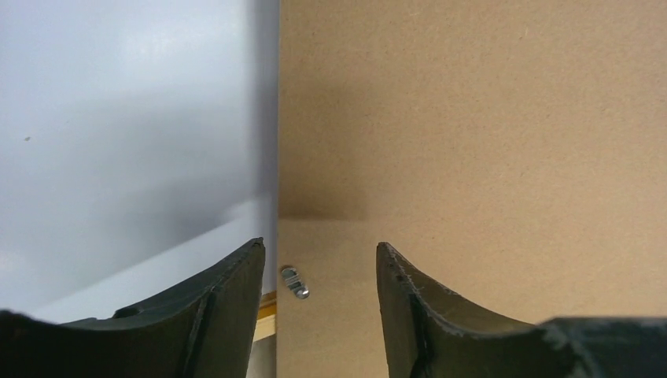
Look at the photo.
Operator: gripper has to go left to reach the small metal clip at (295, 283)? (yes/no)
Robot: Yes
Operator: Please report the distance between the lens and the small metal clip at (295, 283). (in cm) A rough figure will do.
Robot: Around 18 cm
